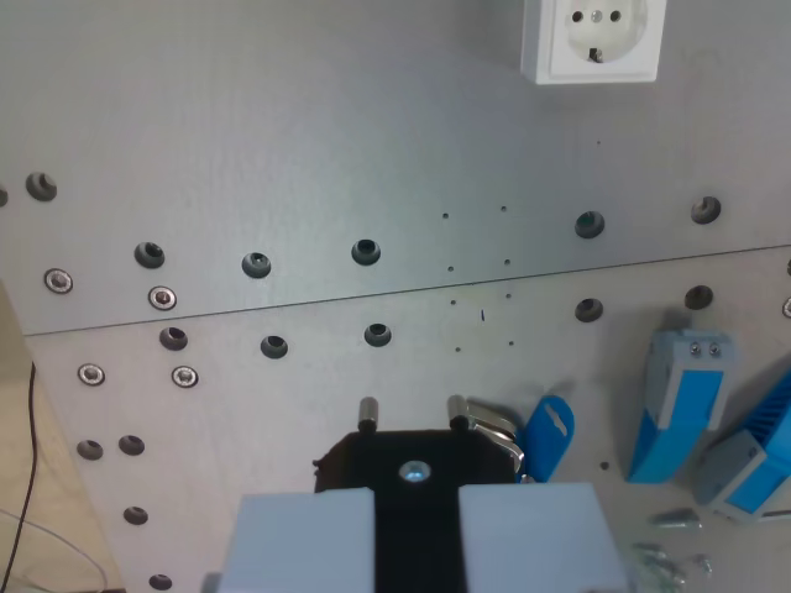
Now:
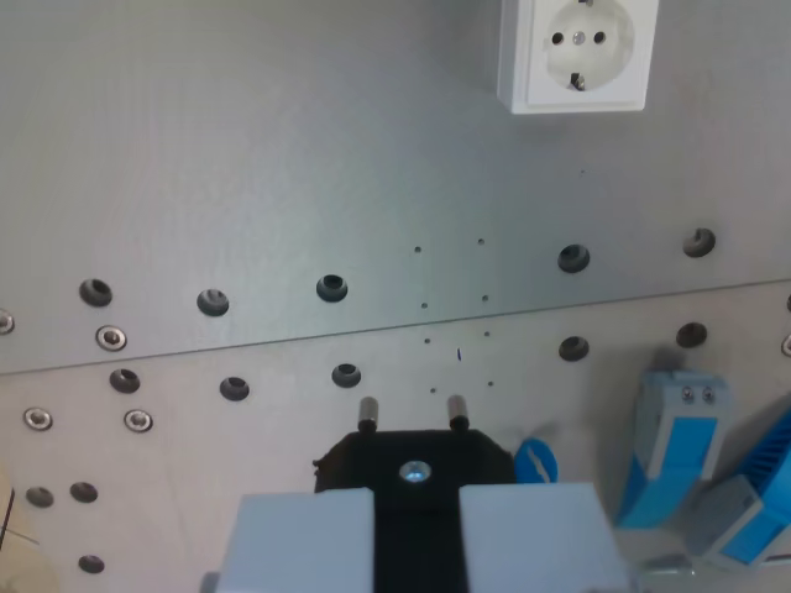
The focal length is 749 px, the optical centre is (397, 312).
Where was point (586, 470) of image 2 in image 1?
[600, 424]
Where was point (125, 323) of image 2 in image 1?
[175, 284]
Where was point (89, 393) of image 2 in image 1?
[140, 350]
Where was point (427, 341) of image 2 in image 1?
[452, 303]
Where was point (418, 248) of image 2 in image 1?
[445, 215]
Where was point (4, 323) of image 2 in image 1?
[63, 283]
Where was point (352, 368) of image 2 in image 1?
[383, 328]
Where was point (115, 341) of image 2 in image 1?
[165, 301]
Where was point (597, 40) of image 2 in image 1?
[613, 18]
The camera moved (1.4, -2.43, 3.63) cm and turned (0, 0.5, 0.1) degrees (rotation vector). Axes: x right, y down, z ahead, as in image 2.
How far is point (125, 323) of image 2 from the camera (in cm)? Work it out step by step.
In image 1: (175, 284)
Lens distortion: small
With the camera's turn undone = (175, 284) rotated by (0, -0.5, -0.1) degrees = (168, 284)
Shift in x = 168 − 125 = 43 px
Pixels from centre = 168 − 397 = -229 px
Depth = (focal length × move right − pixels from centre × move ahead) ÷ shift = (749 × 1.4 − (-229) × 3.63) ÷ 43 = (1048.6 − (-831.27)) ÷ 43 = 1879.87 ÷ 43 = 43.7 cm
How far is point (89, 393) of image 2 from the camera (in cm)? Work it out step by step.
In image 1: (140, 350)
Lens distortion: small
With the camera's turn undone = (140, 350) rotated by (0, -0.5, -0.1) degrees = (133, 351)
Shift in x = 133 − 89 = 44 px
Pixels from centre = 133 − 397 = -264 px
Depth = (focal length × move right − pixels from centre × move ahead) ÷ shift = (749 × 1.4 − (-264) × 3.63) ÷ 44 = (1048.6 − (-958.32)) ÷ 44 = 2006.92 ÷ 44 = 45.6 cm
